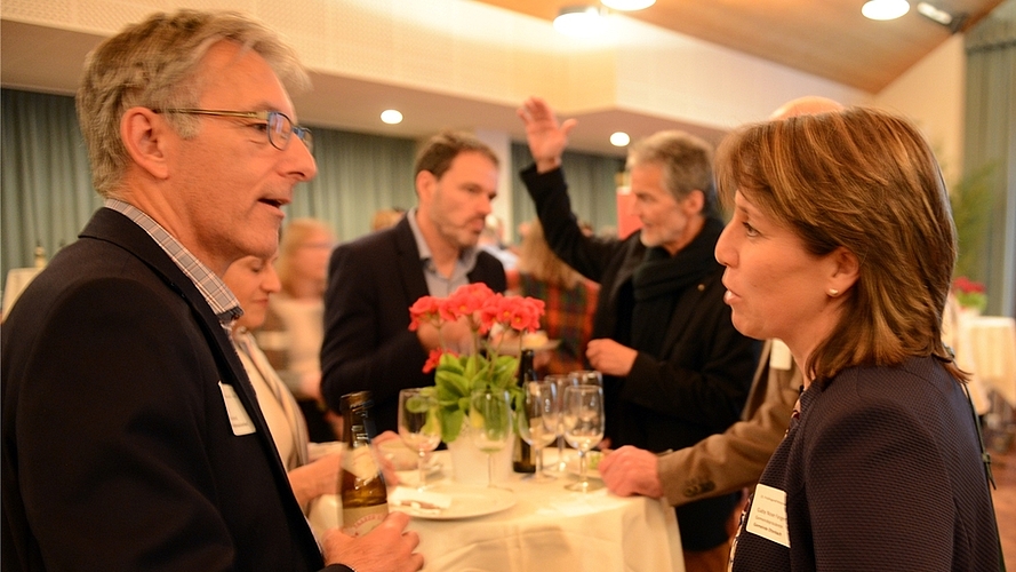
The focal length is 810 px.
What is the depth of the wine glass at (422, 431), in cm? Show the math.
Endpoints: (415, 388), (425, 488)
Actual size ≈ 24.1 cm
Apparent size = √((425 - 415)² + (488 - 388)²) = 100 px
Distance from the camera = focal length × actual size / apparent size = 810 × 24.1 / 100 = 195.2 cm
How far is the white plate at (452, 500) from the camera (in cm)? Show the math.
Endpoints: (389, 505), (516, 498)
Actual size ≈ 28.2 cm
Apparent size = √((516 - 389)² + (505 - 498)²) = 127 px
Distance from the camera = focal length × actual size / apparent size = 810 × 28.2 / 127 = 179.9 cm
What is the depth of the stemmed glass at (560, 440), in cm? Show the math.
Endpoints: (556, 374), (556, 474)
Actual size ≈ 24.9 cm
Apparent size = 474 - 374 = 100 px
Distance from the camera = focal length × actual size / apparent size = 810 × 24.9 / 100 = 201.7 cm
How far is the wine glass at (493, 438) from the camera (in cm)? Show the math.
Endpoints: (487, 389), (492, 486)
Actual size ≈ 23.3 cm
Apparent size = √((492 - 487)² + (486 - 389)²) = 97 px
Distance from the camera = focal length × actual size / apparent size = 810 × 23.3 / 97 = 194.6 cm
